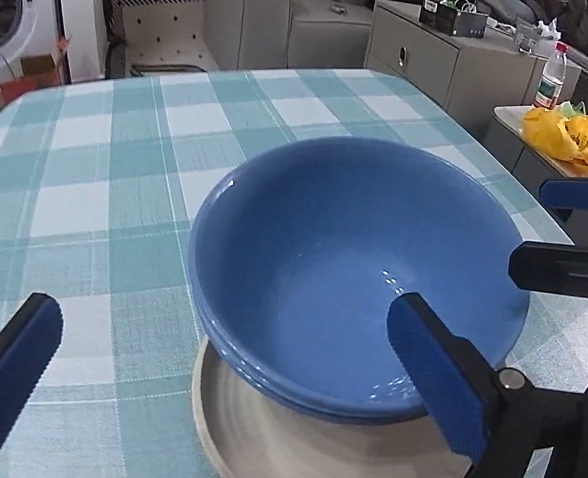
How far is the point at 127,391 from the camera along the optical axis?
0.222m

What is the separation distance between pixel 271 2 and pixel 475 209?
120.0 cm

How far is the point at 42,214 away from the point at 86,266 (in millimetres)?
86

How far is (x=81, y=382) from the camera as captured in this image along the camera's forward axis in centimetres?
21.7

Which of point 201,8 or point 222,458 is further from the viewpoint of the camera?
point 201,8

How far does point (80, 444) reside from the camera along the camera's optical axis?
0.618 feet

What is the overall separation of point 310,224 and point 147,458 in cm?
17.8

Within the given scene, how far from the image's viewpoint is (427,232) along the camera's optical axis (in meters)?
0.235

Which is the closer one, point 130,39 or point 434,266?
point 434,266

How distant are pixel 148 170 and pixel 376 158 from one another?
24.9cm

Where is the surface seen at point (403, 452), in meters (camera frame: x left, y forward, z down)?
(-0.072, 0.207, 0.131)

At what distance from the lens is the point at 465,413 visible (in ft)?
0.254

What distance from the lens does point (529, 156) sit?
2.562 ft

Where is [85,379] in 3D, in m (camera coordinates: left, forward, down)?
(0.132, 0.219, 0.098)

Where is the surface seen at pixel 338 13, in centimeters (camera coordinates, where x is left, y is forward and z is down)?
(-20.2, 132.3, -85.6)

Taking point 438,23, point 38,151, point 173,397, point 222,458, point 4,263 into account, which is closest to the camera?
point 222,458

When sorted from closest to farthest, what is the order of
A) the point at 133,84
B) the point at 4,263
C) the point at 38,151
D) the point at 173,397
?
the point at 173,397 → the point at 4,263 → the point at 38,151 → the point at 133,84

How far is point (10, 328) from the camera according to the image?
0.254ft

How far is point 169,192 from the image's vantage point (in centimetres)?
36.2

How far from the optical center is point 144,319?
262 millimetres

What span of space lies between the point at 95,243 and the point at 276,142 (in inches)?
9.51

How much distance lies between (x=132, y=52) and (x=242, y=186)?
1.885 metres

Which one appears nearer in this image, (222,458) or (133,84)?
(222,458)
